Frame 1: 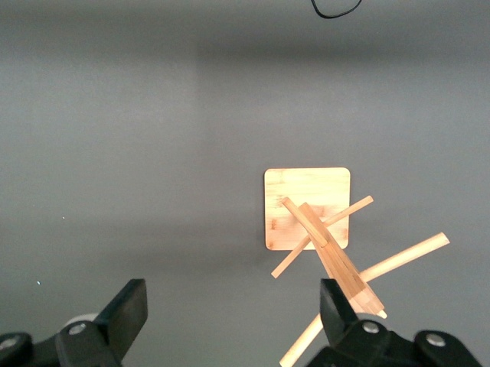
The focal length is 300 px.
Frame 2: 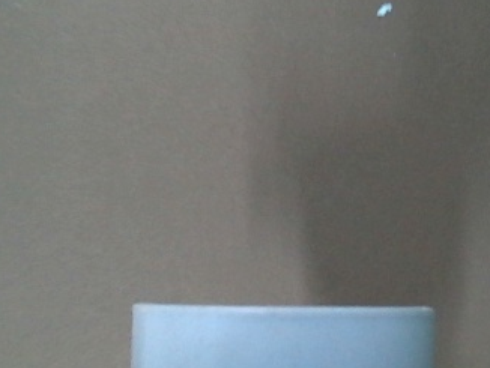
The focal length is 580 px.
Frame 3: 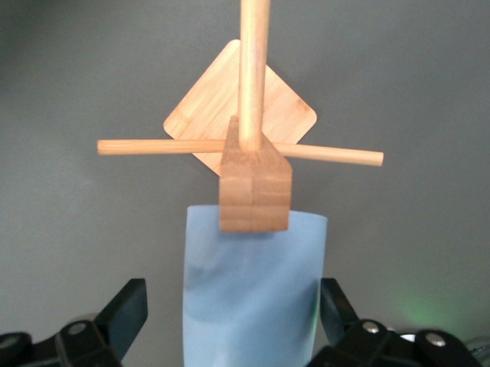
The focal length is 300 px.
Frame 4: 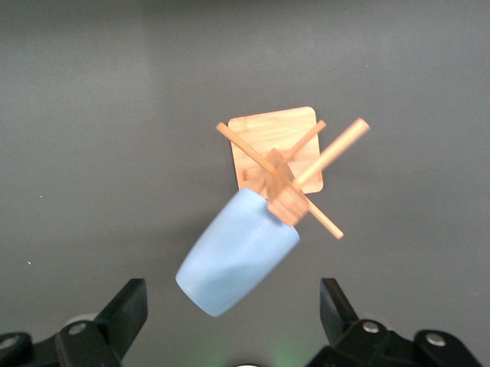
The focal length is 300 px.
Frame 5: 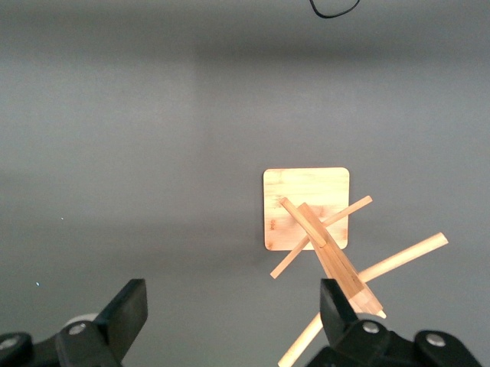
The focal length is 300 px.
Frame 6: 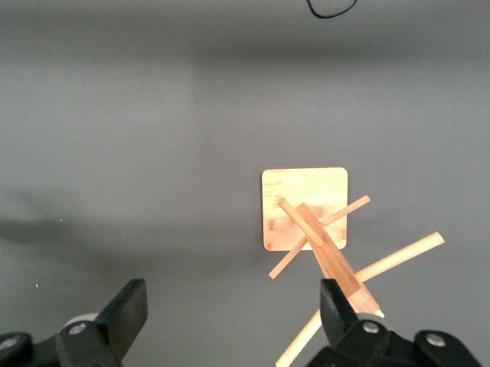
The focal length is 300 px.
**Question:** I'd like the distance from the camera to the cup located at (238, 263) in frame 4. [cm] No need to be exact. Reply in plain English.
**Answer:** The depth is 25 cm.

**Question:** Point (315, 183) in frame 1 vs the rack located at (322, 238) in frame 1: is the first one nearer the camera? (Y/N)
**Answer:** N

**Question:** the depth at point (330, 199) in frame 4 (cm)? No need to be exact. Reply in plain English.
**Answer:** About 59 cm.

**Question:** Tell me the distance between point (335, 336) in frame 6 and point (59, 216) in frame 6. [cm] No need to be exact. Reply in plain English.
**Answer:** 64 cm

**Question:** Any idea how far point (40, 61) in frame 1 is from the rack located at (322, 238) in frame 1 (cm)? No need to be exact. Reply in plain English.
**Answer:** ~60 cm

